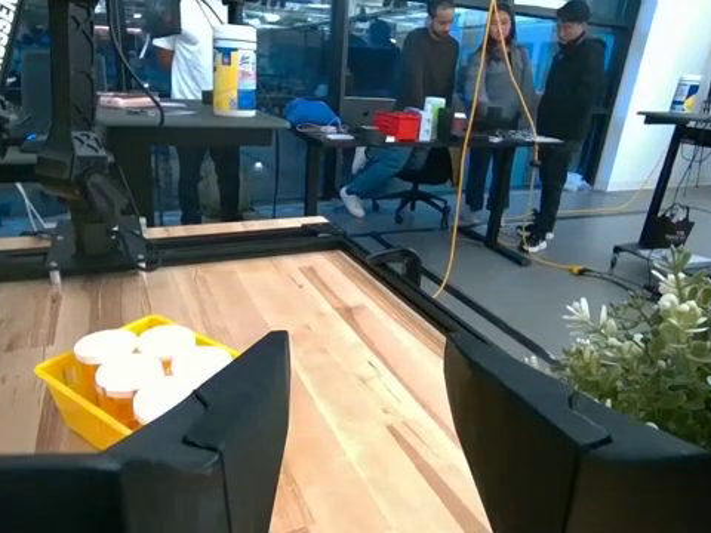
Need depth of the spot at (x=390, y=62) from the camera. [m] Leave out the unit. Answer: 3.30
State how much farther from the camera the spot at (x=482, y=261) is than the spot at (x=174, y=119). [m] Leave out the unit. Answer: 2.07
How far is the spot at (x=320, y=104) from me, looking through this camera (m)? Leave out the unit. Answer: 2.93
How much more remote from the camera is the spot at (x=289, y=92) than the spot at (x=231, y=111) (m)? Leave out the unit. Answer: 2.07
From this vantage point, how far off is the spot at (x=547, y=258) (m)? Leave out the unit. Answer: 3.29
Find the distance between the spot at (x=231, y=111) and the spot at (x=289, y=92). [m] Leave out the unit. Answer: 2.23
So how far is the spot at (x=482, y=261) from the spot at (x=174, y=119) (m)? Leave out the unit. Answer: 2.46
Quick check: how far is the spot at (x=320, y=104) from the spot at (x=547, y=258) (m)? Leave out the unit. Answer: 1.80
